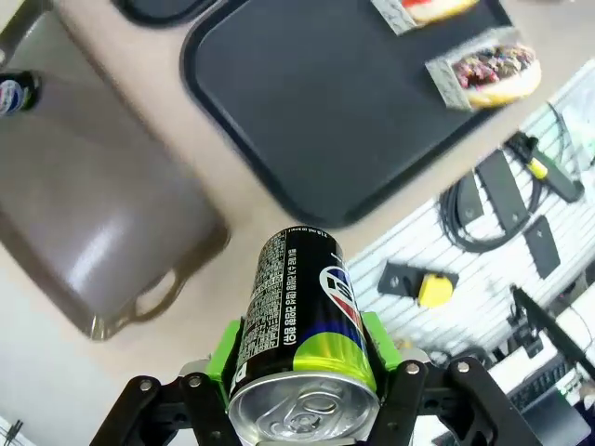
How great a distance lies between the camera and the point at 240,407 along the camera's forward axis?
0.092 m

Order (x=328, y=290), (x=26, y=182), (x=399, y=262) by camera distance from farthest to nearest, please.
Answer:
(x=399, y=262) > (x=26, y=182) > (x=328, y=290)

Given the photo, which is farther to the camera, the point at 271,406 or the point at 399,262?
the point at 399,262

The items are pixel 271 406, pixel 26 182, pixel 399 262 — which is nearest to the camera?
pixel 271 406

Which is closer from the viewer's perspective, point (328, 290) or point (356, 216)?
point (328, 290)

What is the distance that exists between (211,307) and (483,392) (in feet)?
1.211

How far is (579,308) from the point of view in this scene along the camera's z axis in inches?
23.30

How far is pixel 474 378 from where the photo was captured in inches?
3.41

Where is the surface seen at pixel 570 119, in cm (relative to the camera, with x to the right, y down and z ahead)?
(52.7, -20.8, 47.1)

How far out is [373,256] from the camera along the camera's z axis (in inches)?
22.06

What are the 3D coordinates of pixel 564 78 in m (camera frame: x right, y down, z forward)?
(0.354, -0.197, 0.311)

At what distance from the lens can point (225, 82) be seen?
1.007 feet

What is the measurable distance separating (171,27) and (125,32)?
5.2 centimetres

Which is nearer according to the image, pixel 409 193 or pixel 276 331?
pixel 276 331

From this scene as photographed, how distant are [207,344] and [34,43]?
0.453m

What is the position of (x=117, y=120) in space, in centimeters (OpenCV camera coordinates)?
(-19.1, -11.4, 31.2)

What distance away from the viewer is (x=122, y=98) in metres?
0.304

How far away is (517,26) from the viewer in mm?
288

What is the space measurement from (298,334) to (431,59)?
325 millimetres

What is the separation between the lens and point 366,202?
361 millimetres

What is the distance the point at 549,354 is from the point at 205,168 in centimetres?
87.9

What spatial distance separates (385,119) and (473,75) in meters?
0.105

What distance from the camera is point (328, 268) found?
148 millimetres
